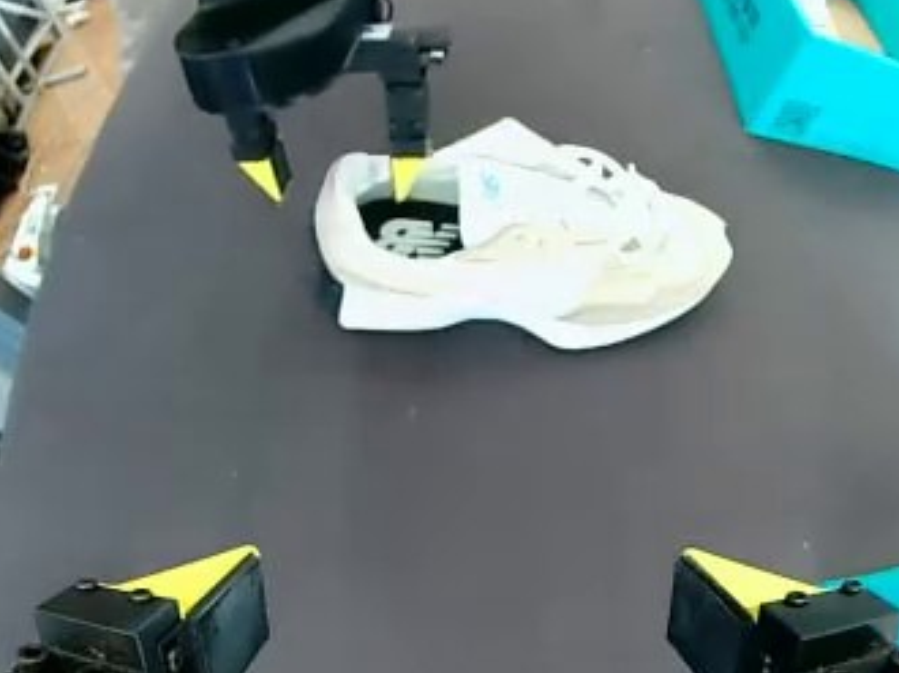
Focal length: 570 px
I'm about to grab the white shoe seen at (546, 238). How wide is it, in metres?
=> 0.126 metres
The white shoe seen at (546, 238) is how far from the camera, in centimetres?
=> 33.5 centimetres
